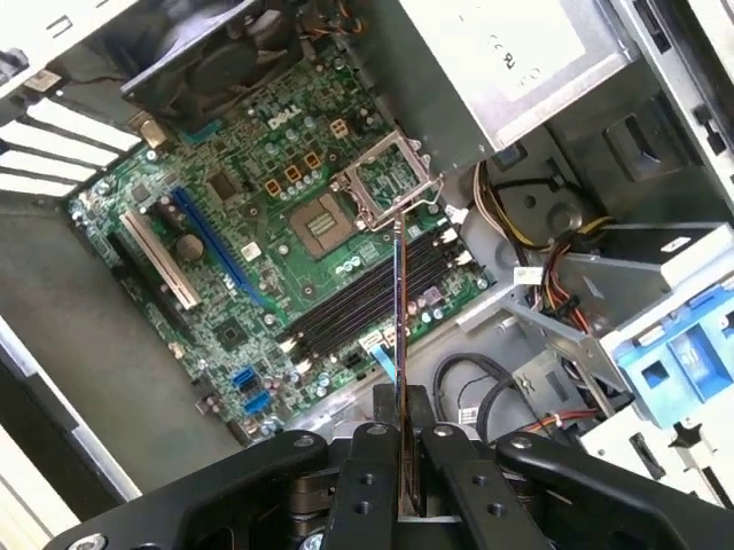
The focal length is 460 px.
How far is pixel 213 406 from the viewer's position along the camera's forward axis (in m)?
0.36

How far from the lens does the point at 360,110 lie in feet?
1.11

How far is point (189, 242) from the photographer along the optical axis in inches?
13.77

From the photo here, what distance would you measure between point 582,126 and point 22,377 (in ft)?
1.20

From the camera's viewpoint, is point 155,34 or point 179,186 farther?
point 179,186

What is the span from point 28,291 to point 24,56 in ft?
0.47

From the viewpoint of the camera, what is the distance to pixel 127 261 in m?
0.35

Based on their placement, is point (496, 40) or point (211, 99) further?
point (211, 99)

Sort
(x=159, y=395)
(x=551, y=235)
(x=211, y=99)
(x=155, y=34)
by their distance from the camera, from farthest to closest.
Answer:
(x=551, y=235) → (x=159, y=395) → (x=211, y=99) → (x=155, y=34)

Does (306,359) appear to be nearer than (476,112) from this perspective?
No

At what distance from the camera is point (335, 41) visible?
341mm

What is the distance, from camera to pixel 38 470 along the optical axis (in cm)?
20.6

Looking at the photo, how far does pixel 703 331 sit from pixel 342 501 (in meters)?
0.21

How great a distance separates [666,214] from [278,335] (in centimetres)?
27.6

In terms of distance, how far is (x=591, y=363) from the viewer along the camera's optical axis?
25.7cm

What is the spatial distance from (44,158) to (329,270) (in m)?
0.20

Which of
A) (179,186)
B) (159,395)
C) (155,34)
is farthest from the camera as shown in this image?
(179,186)

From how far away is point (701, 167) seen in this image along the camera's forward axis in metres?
0.22

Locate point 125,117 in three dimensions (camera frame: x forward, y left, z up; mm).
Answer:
(298, 161, 108)

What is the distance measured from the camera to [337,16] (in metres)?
0.29

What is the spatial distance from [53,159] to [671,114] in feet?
1.16

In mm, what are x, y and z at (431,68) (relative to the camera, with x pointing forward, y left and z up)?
(222, -31, 105)

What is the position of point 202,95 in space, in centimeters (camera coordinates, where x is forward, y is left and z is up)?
(26.2, 9.6, 10.8)
